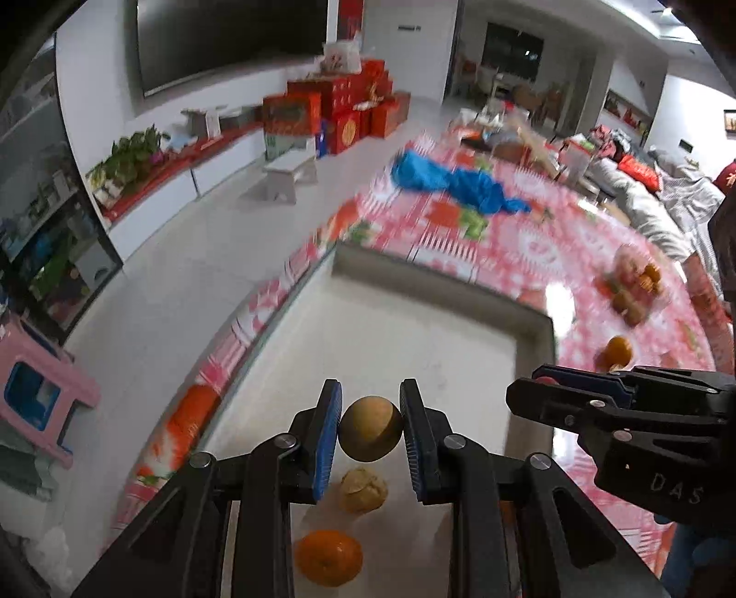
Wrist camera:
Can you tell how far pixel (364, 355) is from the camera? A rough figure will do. approximately 22 cm
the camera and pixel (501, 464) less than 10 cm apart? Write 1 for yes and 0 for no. 1
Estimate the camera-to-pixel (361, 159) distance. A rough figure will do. approximately 171 cm
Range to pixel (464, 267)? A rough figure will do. approximately 30 cm
